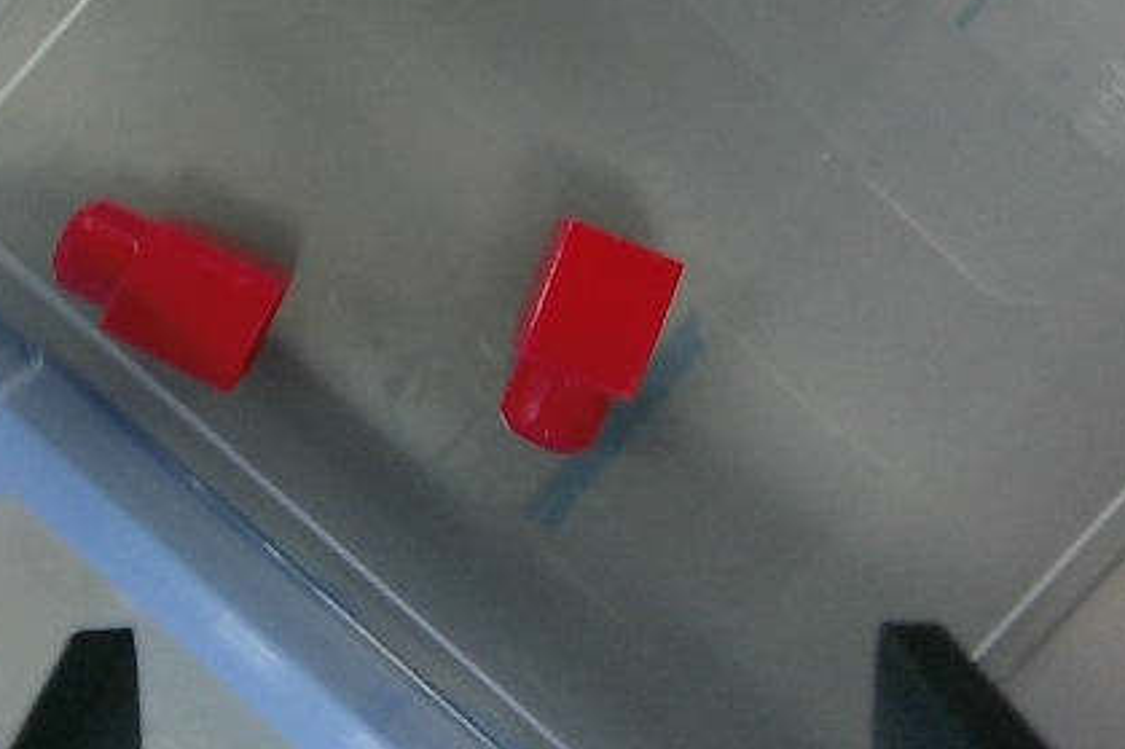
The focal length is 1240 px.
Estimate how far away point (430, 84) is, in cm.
34.5
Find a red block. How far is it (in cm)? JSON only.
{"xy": [181, 293], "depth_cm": 31.2}
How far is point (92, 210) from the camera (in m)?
0.321
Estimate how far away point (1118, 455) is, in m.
0.345
